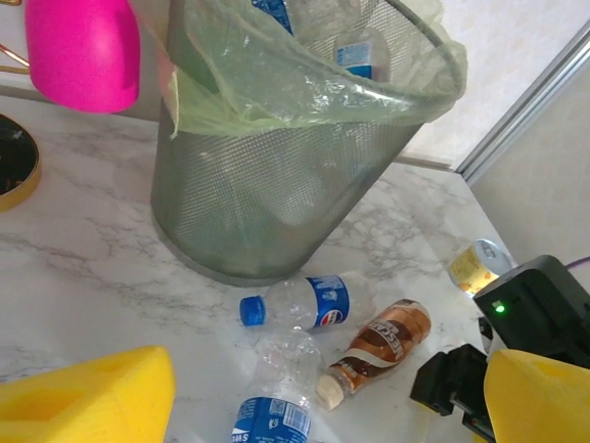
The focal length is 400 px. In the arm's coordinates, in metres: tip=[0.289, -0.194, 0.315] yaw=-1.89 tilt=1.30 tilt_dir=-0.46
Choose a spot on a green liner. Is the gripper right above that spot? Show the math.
Green liner: at (307, 91)
Going straight down, the gripper lands: below the image
Gap right in the image ≈ -0.002 m
Gap up in the image ≈ 0.192 m
Image right, in the arm's axes = (cos(yaw), sin(yaw)) = (cos(-1.89), sin(-1.89)) = (-0.314, -0.949)
Image up, in the arm's axes = (-sin(yaw), cos(yaw)) = (0.949, -0.314)
Move = gap right · image right + gap up · image up = -0.002 · (-0.314, -0.949) + 0.192 · (0.949, -0.314) = (0.183, -0.058) m
Goal = tip + move = (0.289, -0.194) + (0.183, -0.058) = (0.472, -0.252) m
Distance to move = √(0.183² + (-0.058)²) = 0.192 m
Lined up (within 0.02 m)? 0.192 ≥ 0.02, so no
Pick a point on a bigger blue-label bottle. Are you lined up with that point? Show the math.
Bigger blue-label bottle: at (271, 425)
Going straight down, the gripper lands: below the image
Gap right in the image ≈ 0.066 m
Gap up in the image ≈ 0.066 m
Image right, in the arm's axes = (cos(yaw), sin(yaw)) = (cos(-1.89), sin(-1.89)) = (-0.314, -0.949)
Image up, in the arm's axes = (-sin(yaw), cos(yaw)) = (0.949, -0.314)
Move = gap right · image right + gap up · image up = 0.066 · (-0.314, -0.949) + 0.066 · (0.949, -0.314) = (0.042, -0.083) m
Goal = tip + move = (0.289, -0.194) + (0.042, -0.083) = (0.331, -0.277) m
Distance to move = √(0.042² + (-0.083)²) = 0.093 m
Lined up (within 0.02 m)? 0.093 ≥ 0.02, so no
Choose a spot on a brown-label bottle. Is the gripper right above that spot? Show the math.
Brown-label bottle: at (379, 343)
Going straight down, the gripper lands: below the image
Gap right in the image ≈ 0.181 m
Gap up in the image ≈ 0.172 m
Image right, in the arm's axes = (cos(yaw), sin(yaw)) = (cos(-1.89), sin(-1.89)) = (-0.314, -0.949)
Image up, in the arm's axes = (-sin(yaw), cos(yaw)) = (0.949, -0.314)
Move = gap right · image right + gap up · image up = 0.181 · (-0.314, -0.949) + 0.172 · (0.949, -0.314) = (0.106, -0.226) m
Goal = tip + move = (0.289, -0.194) + (0.106, -0.226) = (0.395, -0.420) m
Distance to move = √(0.106² + (-0.226)²) = 0.250 m
Lined up (within 0.02 m)? 0.250 ≥ 0.02, so no
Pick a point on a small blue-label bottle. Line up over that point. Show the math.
Small blue-label bottle: at (307, 303)
Going straight down, the gripper lands: below the image
Gap right in the image ≈ 0.096 m
Gap up in the image ≈ 0.198 m
Image right, in the arm's axes = (cos(yaw), sin(yaw)) = (cos(-1.89), sin(-1.89)) = (-0.314, -0.949)
Image up, in the arm's axes = (-sin(yaw), cos(yaw)) = (0.949, -0.314)
Move = gap right · image right + gap up · image up = 0.096 · (-0.314, -0.949) + 0.198 · (0.949, -0.314) = (0.158, -0.153) m
Goal = tip + move = (0.289, -0.194) + (0.158, -0.153) = (0.447, -0.347) m
Distance to move = √(0.158² + (-0.153)²) = 0.220 m
Lined up already (within 0.02 m)? 0.220 ≥ 0.02, so no
